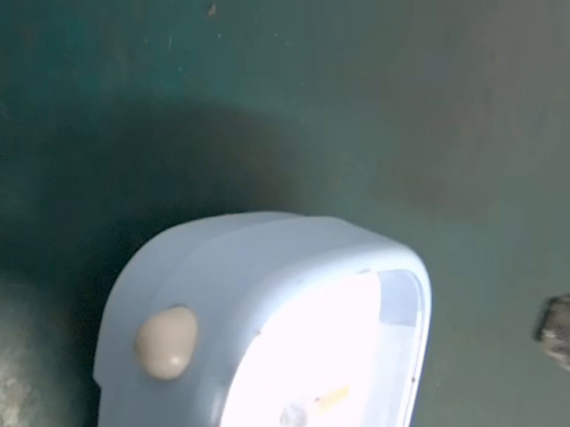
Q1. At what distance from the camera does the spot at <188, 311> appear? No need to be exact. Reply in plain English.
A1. The spot at <188, 311> is at a depth of 10 centimetres.

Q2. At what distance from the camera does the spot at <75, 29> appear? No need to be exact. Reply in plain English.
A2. The spot at <75, 29> is at a depth of 11 centimetres.

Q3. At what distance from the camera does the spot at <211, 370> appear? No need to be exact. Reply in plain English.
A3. The spot at <211, 370> is at a depth of 10 centimetres.

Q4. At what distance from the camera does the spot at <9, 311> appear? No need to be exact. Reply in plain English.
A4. The spot at <9, 311> is at a depth of 10 centimetres.

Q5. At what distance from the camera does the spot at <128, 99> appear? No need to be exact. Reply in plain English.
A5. The spot at <128, 99> is at a depth of 12 centimetres.

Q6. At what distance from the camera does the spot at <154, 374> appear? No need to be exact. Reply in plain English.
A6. The spot at <154, 374> is at a depth of 10 centimetres.

